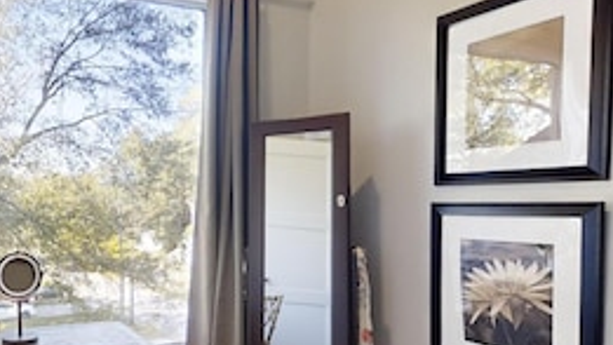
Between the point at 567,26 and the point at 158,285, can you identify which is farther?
the point at 158,285

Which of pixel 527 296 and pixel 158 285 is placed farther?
pixel 158 285

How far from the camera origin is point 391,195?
2.36m

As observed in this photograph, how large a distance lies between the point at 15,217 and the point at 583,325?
1.90 meters

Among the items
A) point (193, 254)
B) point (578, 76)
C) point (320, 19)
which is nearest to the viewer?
point (578, 76)

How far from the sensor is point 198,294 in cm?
227

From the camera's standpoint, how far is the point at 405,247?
7.54ft

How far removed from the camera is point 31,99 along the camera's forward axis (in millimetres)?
2022

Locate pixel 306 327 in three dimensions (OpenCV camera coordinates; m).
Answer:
(-0.02, 0.62, 2.25)

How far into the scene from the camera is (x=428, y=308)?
7.21 feet

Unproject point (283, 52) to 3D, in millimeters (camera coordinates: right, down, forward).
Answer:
(-146, -543, 2657)

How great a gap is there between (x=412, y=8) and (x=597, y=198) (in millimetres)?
938

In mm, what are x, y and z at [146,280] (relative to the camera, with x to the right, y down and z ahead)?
(-720, 486, 2354)

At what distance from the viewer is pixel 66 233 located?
82.7 inches

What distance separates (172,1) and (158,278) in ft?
4.01

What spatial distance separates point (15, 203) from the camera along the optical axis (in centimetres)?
196

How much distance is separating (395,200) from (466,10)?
70cm

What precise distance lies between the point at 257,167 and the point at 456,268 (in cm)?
81

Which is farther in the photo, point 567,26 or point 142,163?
point 142,163

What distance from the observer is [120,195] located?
227 cm

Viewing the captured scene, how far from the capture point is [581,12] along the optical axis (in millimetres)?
1887

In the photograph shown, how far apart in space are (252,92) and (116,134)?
61 centimetres

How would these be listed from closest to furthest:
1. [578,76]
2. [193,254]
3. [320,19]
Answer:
[578,76] → [193,254] → [320,19]
